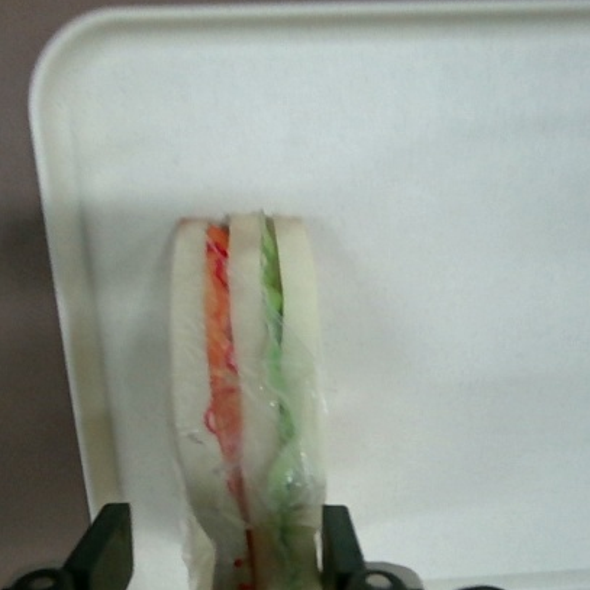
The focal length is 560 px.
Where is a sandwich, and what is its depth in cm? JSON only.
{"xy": [245, 355], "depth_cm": 15.4}
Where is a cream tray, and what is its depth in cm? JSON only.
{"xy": [500, 284], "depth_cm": 22.8}
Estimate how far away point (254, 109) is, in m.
0.204
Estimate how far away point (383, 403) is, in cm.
24.1
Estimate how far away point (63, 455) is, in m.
0.244
